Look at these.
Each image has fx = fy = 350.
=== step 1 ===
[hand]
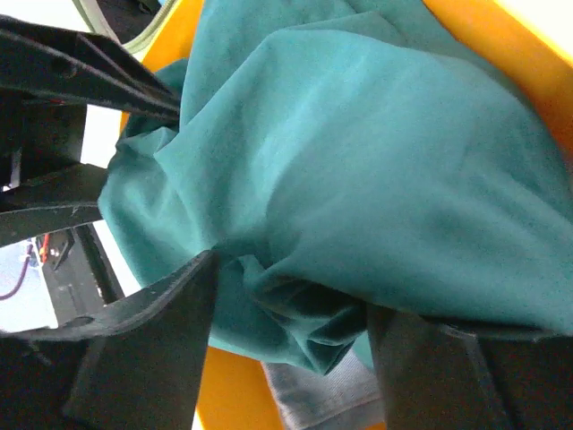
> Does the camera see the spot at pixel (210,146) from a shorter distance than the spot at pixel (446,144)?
No
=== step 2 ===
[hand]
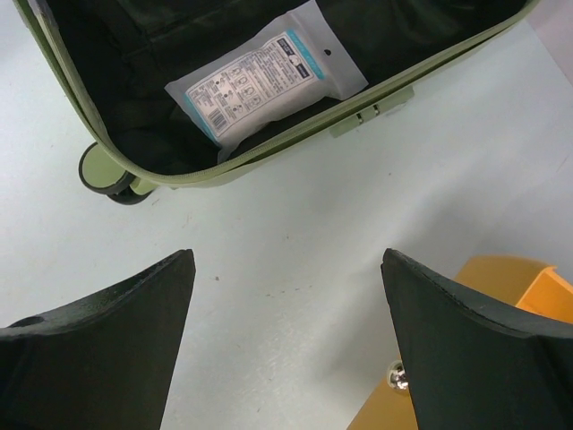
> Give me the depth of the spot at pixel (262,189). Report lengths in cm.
Maybe 37.7 centimeters.
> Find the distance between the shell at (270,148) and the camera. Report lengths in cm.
I'd estimate 27.0 centimeters.
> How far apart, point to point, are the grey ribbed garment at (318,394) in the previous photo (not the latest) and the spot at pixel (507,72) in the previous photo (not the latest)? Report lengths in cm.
~19.3 centimeters
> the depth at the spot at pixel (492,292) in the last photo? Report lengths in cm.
Somewhere near 23.0 centimeters.
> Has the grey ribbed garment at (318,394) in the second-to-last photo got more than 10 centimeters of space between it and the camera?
Yes
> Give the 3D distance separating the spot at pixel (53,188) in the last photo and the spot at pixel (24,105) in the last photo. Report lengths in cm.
The distance is about 9.6 centimeters.
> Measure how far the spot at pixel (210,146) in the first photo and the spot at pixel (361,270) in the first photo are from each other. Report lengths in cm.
~8.2 centimeters
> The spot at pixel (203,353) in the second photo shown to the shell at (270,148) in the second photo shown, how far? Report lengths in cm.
The distance is about 23.3 centimeters.
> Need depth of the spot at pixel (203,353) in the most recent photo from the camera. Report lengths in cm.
Somewhere near 36.8 centimeters.
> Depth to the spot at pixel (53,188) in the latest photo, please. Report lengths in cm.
Depth: 36.9 centimeters.
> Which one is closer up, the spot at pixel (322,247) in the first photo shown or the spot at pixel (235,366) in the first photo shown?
The closer one is the spot at pixel (322,247) in the first photo shown.
